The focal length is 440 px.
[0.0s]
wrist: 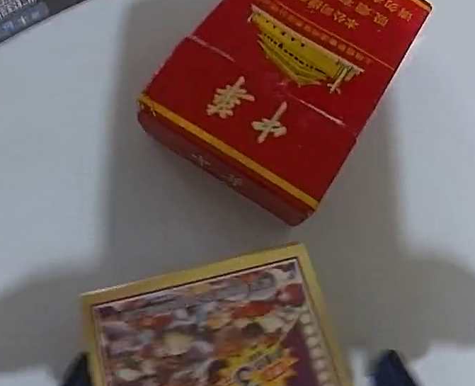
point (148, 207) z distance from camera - 127 mm
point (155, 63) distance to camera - 138 mm
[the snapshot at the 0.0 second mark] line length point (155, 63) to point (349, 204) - 77 mm
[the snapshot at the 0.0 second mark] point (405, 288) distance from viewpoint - 127 mm
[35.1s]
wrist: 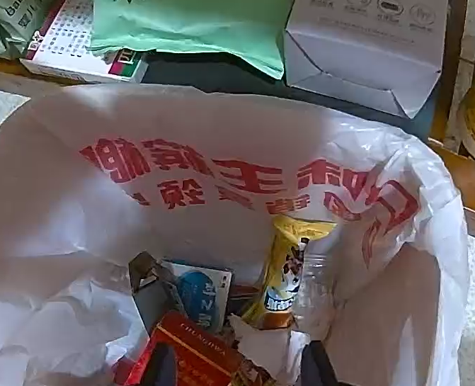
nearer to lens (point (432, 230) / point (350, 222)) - Point (432, 230)
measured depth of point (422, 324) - 150 mm
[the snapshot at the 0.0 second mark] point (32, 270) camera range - 120 mm
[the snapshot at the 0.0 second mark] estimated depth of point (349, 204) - 132 mm
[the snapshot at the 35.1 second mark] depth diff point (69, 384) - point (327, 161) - 83 mm
